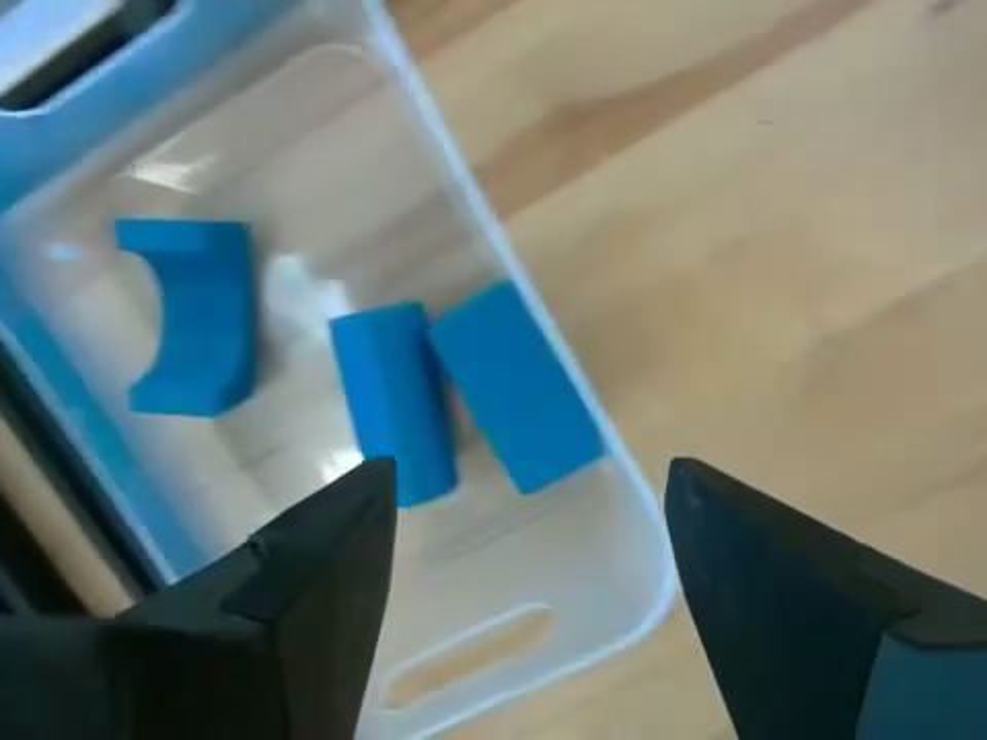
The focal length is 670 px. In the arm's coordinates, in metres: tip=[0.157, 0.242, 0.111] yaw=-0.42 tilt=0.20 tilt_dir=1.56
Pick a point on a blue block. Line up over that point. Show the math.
Blue block: at (529, 412)
Going straight down, the gripper lands at: (541, 388)
Gap right in the image ~ -0.003 m
Gap up in the image ~ -0.007 m
Image right, in the arm's axes = (cos(yaw), sin(yaw)) = (cos(-0.42), sin(-0.42)) = (0.913, -0.408)
Image up, in the arm's axes = (-sin(yaw), cos(yaw)) = (0.408, 0.913)
Move = gap right * image right + gap up * image up = -0.003 * (0.913, -0.408) + (-0.007) * (0.408, 0.913) = (-0.006, -0.005) m
Goal = tip + move = (0.157, 0.242) + (-0.006, -0.005) = (0.151, 0.237) m
Distance to move = sqrt((-0.006)**2 + (-0.005)**2) = 0.008 m
Lined up to begin with (within 0.02 m)? 0.008 < 0.02, so yes
